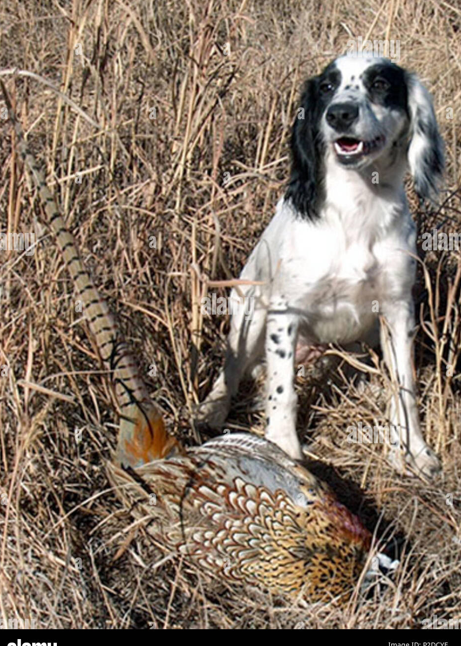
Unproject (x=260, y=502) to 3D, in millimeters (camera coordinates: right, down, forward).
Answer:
(79, 466, 2567)

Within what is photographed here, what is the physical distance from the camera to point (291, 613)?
2517 millimetres

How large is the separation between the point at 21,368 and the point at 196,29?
5.15 feet

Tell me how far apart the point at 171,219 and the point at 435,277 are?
114 cm

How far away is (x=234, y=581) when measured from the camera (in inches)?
102

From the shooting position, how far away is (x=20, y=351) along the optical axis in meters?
2.90

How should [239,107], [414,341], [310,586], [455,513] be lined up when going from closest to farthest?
[310,586] < [455,513] < [414,341] < [239,107]

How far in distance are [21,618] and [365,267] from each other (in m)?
1.59

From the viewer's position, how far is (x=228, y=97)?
4636 mm

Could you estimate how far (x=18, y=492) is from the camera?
2.57m

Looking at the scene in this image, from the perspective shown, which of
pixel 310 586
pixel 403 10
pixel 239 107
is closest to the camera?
pixel 310 586

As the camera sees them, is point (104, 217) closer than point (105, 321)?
No

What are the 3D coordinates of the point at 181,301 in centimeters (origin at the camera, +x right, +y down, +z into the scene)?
(-16, -7, 333)

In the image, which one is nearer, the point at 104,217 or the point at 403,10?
the point at 104,217

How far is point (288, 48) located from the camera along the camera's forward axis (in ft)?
17.5

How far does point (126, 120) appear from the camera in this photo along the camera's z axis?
383 cm

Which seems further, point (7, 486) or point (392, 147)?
point (392, 147)

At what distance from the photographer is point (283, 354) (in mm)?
3391

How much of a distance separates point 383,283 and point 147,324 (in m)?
0.81

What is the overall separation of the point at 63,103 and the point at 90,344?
0.77 m

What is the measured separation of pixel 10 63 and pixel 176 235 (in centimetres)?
190

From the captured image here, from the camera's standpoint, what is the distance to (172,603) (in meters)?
2.61

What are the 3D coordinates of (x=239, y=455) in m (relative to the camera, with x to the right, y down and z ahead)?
(0.03, 0.37, 2.75)
